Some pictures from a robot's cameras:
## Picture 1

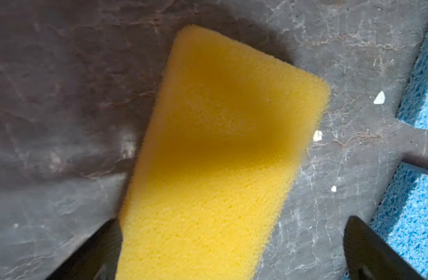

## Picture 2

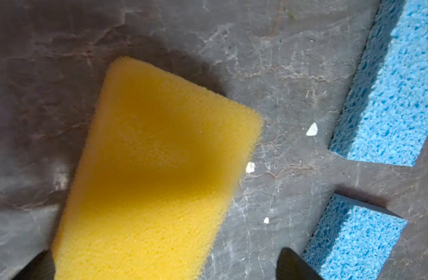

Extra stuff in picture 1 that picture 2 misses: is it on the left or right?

Left.

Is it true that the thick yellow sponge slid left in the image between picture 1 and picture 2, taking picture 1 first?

Yes.

